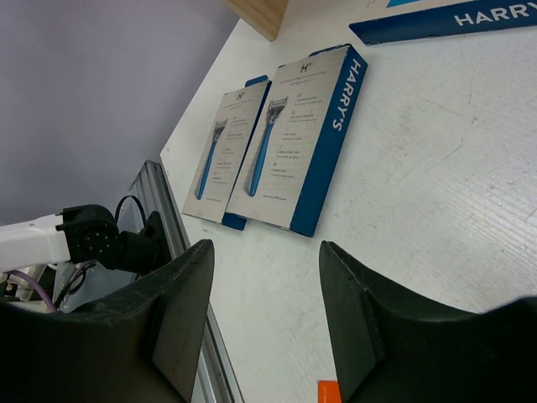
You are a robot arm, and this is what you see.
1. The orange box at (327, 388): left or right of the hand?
Right.
